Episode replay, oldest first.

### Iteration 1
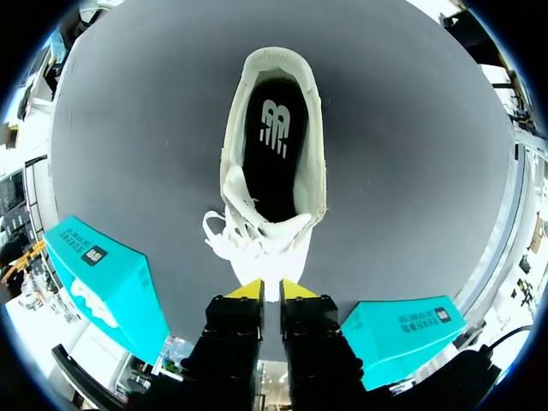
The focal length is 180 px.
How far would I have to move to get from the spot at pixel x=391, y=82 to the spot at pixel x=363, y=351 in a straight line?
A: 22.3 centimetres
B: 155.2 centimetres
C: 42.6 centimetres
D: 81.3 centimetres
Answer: C
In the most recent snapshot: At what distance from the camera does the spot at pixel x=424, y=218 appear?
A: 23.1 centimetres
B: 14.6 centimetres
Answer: A

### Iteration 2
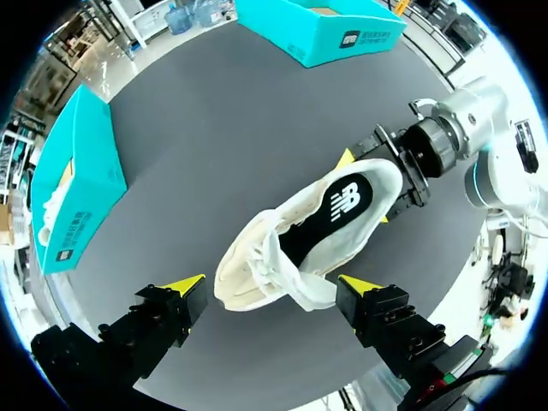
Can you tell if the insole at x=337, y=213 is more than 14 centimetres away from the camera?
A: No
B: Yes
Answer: B
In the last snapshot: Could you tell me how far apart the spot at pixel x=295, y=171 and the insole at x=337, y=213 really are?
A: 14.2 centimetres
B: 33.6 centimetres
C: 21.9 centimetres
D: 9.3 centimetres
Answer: D

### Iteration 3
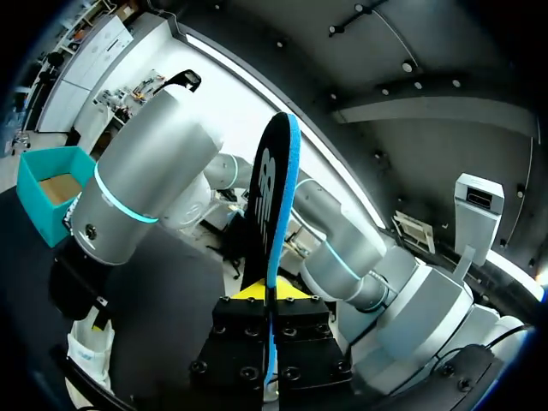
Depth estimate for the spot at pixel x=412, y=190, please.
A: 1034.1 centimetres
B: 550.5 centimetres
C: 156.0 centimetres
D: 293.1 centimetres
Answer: D
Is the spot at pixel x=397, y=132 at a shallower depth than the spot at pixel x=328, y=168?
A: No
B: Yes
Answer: B
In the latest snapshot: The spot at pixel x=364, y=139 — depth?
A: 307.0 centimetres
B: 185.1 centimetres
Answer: A
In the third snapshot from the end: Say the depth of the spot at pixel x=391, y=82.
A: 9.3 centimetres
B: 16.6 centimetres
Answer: B
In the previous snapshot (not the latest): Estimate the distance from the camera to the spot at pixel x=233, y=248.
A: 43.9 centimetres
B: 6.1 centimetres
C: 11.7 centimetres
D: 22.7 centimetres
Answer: D
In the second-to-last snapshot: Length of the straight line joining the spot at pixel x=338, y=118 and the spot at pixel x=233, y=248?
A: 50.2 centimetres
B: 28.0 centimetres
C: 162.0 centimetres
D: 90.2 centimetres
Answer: B
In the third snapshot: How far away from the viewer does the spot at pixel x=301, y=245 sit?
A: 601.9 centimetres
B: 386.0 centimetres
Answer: B
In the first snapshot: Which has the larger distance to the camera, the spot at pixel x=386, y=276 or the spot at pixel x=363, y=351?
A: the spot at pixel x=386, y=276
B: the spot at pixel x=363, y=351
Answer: A
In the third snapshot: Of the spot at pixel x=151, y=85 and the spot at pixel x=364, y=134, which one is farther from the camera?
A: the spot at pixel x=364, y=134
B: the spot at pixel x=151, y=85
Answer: A
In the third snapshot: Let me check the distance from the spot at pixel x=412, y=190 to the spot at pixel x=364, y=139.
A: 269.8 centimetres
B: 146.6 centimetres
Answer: B
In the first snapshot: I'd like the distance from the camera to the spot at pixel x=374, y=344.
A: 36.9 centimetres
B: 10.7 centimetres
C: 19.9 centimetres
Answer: C
